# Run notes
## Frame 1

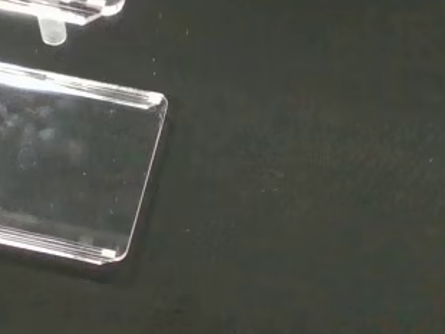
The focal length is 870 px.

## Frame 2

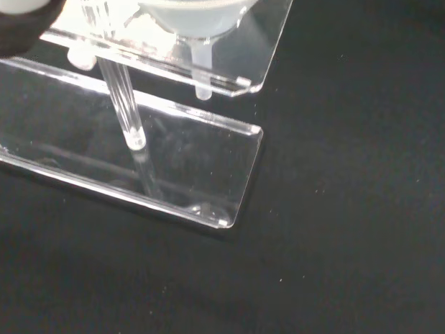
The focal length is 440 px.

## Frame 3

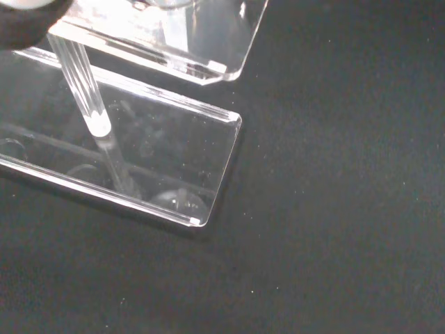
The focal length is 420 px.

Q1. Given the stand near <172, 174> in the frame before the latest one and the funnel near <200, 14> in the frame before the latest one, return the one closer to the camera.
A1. funnel

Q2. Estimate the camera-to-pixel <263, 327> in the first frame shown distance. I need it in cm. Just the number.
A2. 40.3

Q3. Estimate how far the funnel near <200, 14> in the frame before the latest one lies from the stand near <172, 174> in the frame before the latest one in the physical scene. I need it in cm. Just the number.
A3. 20.5

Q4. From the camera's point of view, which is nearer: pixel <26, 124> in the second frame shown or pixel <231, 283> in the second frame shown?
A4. pixel <231, 283> in the second frame shown

